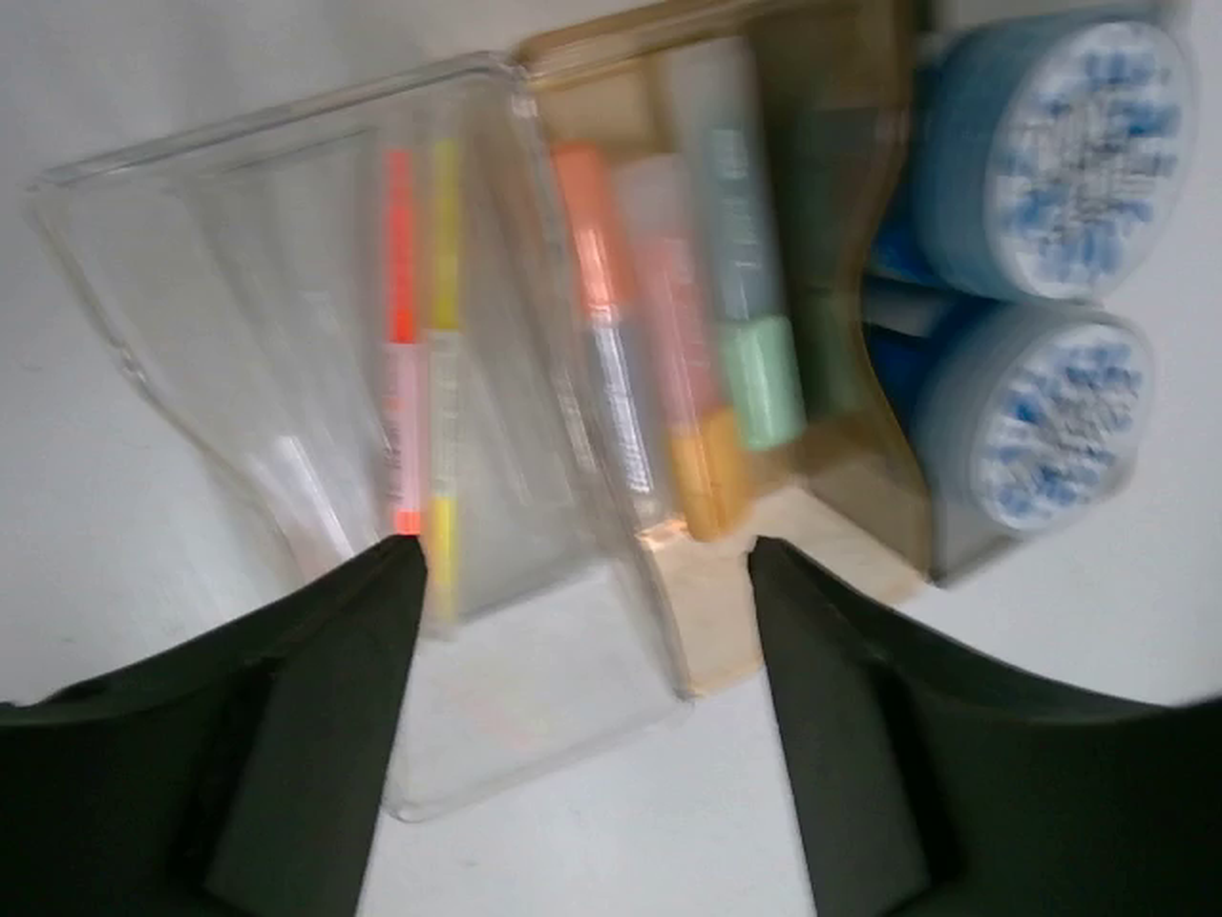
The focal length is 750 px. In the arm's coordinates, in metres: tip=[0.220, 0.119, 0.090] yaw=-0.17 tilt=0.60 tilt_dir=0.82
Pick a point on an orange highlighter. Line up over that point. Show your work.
Orange highlighter: at (405, 354)
Where the gripper would land: (499, 423)
Error right in the picture ≈ -0.025 m
Error up in the picture ≈ 0.025 m
Picture right, in the arm's axes = (cos(yaw), sin(yaw)) = (cos(-0.17), sin(-0.17)) = (0.986, -0.169)
Picture up, in the arm's axes = (-sin(yaw), cos(yaw)) = (0.169, 0.986)
Move = error right · picture right + error up · picture up = -0.025 · (0.986, -0.169) + 0.025 · (0.169, 0.986) = (-0.020, 0.029) m
Target = tip + move = (0.220, 0.119) + (-0.020, 0.029) = (0.200, 0.148) m
Distance to move = √((-0.020)² + 0.029²) = 0.035 m
Already lined up (within 0.02 m)? 0.035 ≥ 0.02, so no
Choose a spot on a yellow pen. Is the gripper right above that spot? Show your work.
Yellow pen: at (447, 201)
Where the gripper would land: (499, 423)
Error right in the picture ≈ -0.010 m
Error up in the picture ≈ 0.062 m
Picture right, in the arm's axes = (cos(yaw), sin(yaw)) = (cos(-0.17), sin(-0.17)) = (0.986, -0.169)
Picture up, in the arm's axes = (-sin(yaw), cos(yaw)) = (0.169, 0.986)
Move = error right · picture right + error up · picture up = -0.010 · (0.986, -0.169) + 0.062 · (0.169, 0.986) = (0.001, 0.063) m
Target = tip + move = (0.220, 0.119) + (0.001, 0.063) = (0.221, 0.182) m
Distance to move = √(0.001² + 0.063²) = 0.063 m
Lined up (within 0.02 m)? 0.063 ≥ 0.02, so no
